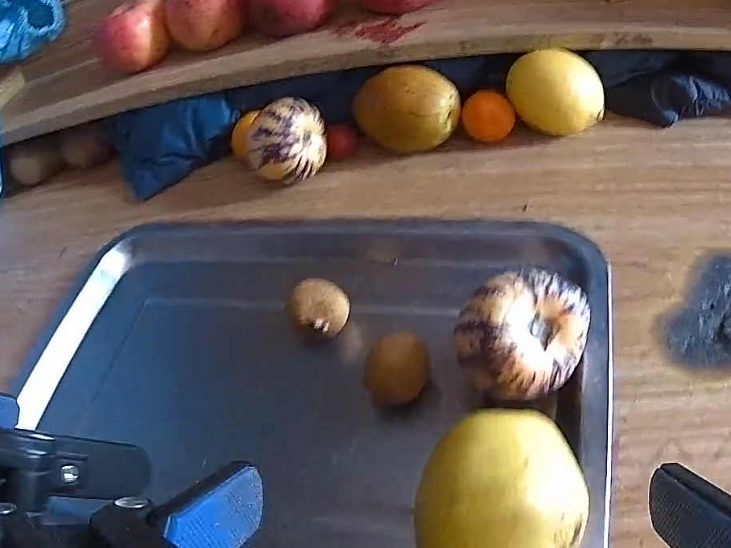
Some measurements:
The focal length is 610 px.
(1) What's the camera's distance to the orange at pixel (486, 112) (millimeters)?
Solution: 360
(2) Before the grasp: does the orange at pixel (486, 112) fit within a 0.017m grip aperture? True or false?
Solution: false
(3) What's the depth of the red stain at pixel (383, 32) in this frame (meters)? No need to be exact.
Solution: 0.37
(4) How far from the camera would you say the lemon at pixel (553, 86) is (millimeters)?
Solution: 345
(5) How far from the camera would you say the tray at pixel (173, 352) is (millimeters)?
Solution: 290
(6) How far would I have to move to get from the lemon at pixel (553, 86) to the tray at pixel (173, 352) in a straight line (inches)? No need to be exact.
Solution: 10
